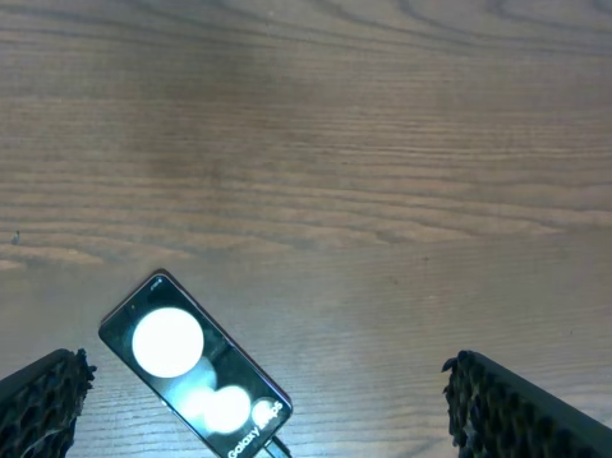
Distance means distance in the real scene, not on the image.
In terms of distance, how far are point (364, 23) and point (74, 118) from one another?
0.288m

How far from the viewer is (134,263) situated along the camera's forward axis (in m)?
0.333

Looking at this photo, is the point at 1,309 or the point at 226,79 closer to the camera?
the point at 1,309

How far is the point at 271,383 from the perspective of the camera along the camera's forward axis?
34.9 centimetres

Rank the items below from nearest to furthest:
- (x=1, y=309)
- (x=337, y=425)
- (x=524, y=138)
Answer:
1. (x=1, y=309)
2. (x=337, y=425)
3. (x=524, y=138)

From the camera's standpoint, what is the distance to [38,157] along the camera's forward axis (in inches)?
12.68

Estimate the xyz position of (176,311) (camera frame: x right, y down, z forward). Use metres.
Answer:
(-0.105, 0.068, 0.330)

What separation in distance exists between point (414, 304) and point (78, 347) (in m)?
0.293

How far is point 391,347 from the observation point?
1.259 feet

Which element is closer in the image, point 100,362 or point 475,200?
point 100,362

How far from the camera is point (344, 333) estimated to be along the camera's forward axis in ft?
1.226

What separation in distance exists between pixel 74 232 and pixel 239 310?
0.151m

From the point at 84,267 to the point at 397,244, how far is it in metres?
0.276

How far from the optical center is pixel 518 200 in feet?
1.436

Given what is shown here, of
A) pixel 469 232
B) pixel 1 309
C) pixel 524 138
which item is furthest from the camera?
pixel 524 138

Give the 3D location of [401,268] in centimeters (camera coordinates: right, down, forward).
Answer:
(8.8, 3.7, 39.6)

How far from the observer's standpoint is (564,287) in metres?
0.440

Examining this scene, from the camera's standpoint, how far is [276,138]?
37.8 centimetres

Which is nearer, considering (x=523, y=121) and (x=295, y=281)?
(x=295, y=281)

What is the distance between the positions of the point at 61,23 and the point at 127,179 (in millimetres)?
149

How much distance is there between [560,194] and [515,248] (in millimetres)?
81

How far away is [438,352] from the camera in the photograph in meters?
0.395

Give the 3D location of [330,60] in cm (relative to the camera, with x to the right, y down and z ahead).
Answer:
(2.2, -16.2, 40.2)
